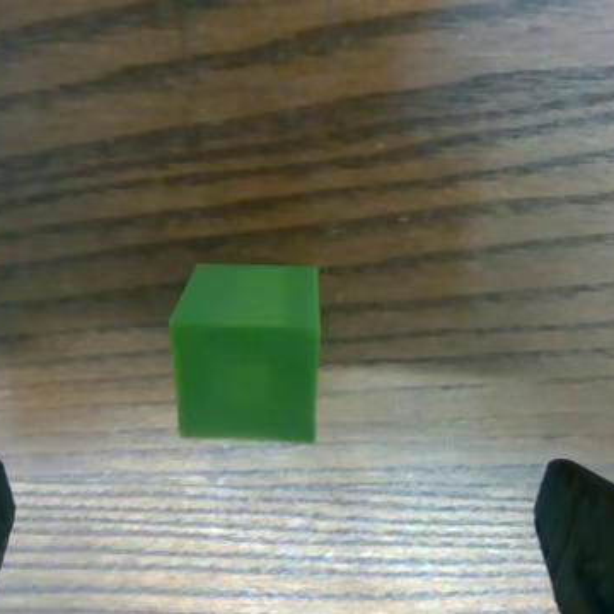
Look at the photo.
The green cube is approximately 2.6 cm in width.
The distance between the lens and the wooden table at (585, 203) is 10.8 cm.
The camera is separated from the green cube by 9.7 cm.
